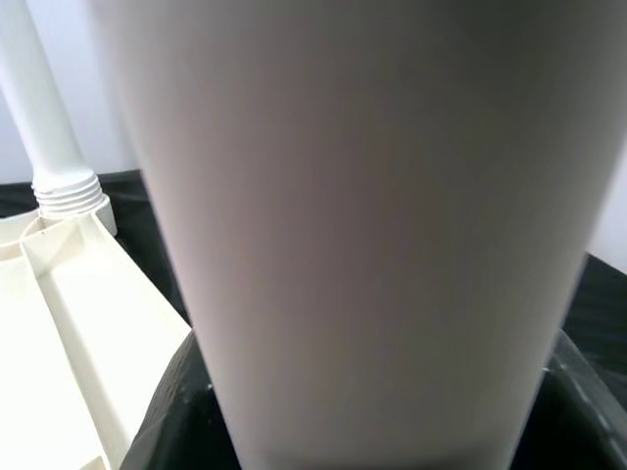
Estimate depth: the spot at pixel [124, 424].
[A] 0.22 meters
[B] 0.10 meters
A
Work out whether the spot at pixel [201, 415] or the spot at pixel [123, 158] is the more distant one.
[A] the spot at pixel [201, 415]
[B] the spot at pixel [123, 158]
B
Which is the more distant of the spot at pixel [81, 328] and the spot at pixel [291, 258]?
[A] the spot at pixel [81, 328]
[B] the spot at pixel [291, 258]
A
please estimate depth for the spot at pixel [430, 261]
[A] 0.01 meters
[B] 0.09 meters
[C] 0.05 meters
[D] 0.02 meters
C
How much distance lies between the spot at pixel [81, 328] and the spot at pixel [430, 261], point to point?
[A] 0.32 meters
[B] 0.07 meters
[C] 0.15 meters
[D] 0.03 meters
A
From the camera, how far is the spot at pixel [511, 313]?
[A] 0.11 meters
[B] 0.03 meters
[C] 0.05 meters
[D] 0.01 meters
C
